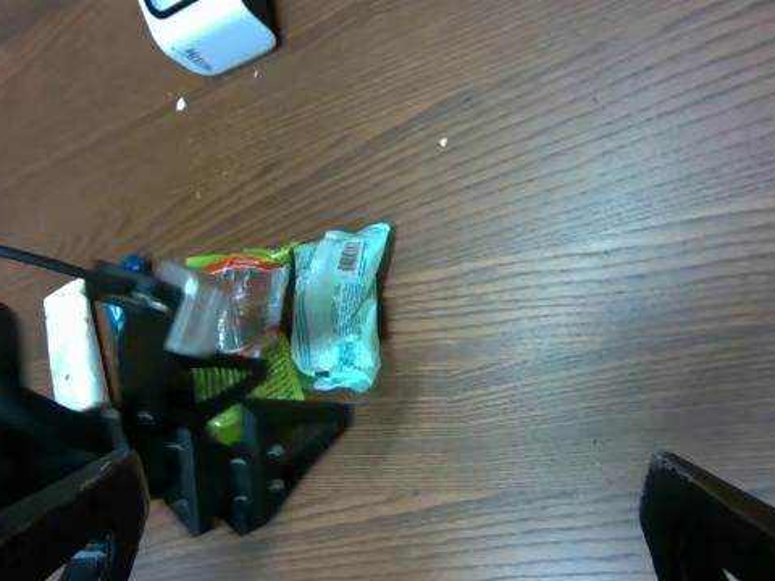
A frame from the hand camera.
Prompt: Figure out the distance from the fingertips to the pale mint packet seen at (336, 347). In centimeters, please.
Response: 28.7

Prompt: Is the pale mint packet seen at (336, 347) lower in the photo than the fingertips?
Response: no

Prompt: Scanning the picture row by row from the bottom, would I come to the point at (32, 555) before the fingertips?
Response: yes

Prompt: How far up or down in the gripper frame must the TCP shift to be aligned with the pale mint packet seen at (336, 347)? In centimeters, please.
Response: down: 12.5

